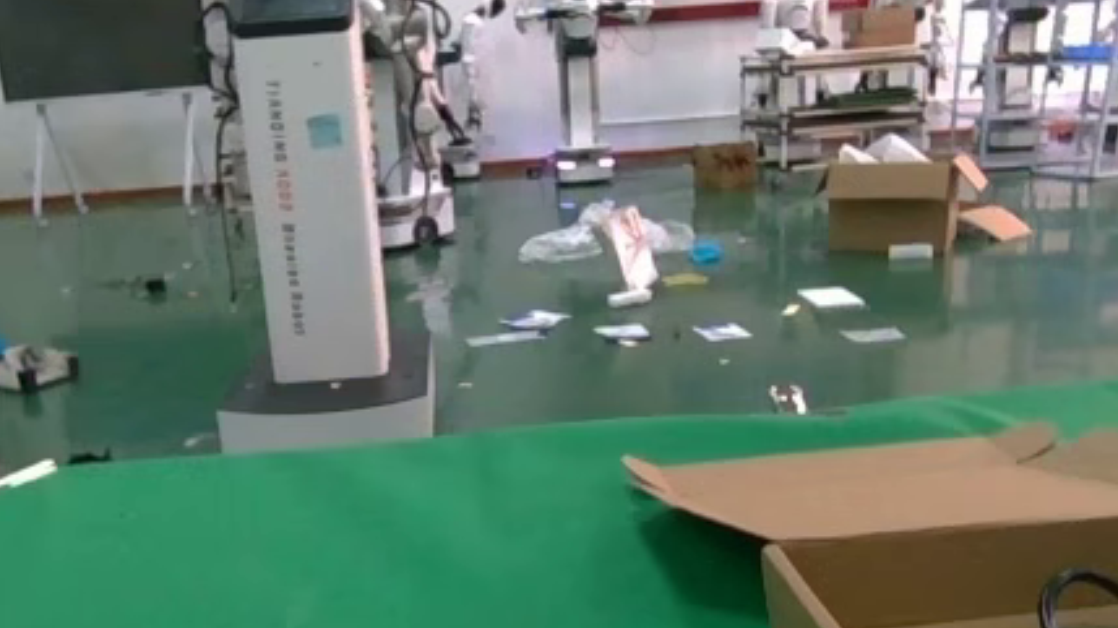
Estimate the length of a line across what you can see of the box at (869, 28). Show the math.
Real span ≈ 39.4 cm
Edges: (843, 28), (916, 28)
Span in the image = 916 - 843 = 73 px
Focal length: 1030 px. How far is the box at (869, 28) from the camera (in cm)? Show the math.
Distance = focal length * real span / span in the image = 1030 * 39.4 / 73 = 555.9 cm
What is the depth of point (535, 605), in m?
0.587
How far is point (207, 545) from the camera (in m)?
0.684
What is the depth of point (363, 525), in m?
0.696
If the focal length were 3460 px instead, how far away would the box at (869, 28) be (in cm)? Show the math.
Distance = focal length * real span / span in the image = 3460 * 39.4 / 73 = 1867.5 cm
